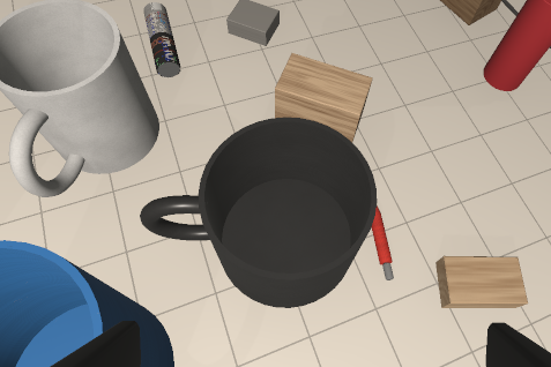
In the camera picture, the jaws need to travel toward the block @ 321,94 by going up.
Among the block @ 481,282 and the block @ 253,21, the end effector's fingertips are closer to the block @ 481,282.
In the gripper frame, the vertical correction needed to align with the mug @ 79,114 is 6.5 centimeters up.
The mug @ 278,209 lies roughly 17.9 centimeters from the fingertips.
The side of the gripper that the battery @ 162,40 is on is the left.
